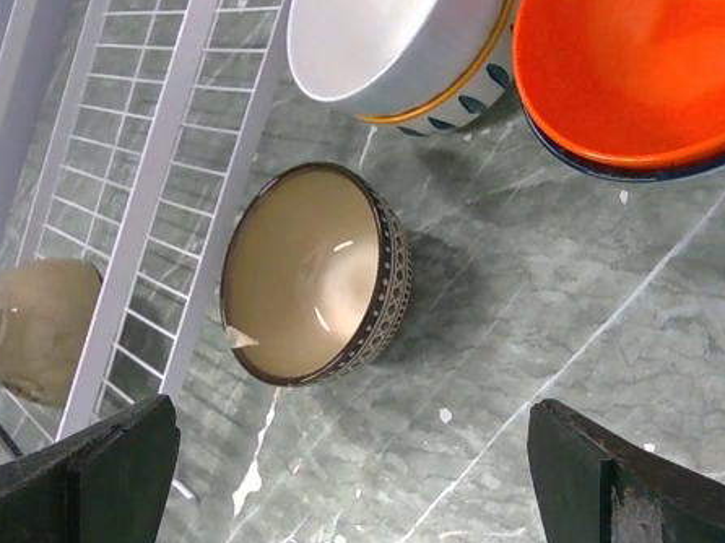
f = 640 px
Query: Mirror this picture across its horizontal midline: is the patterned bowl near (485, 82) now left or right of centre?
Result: Right
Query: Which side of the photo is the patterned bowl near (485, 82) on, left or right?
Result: Right
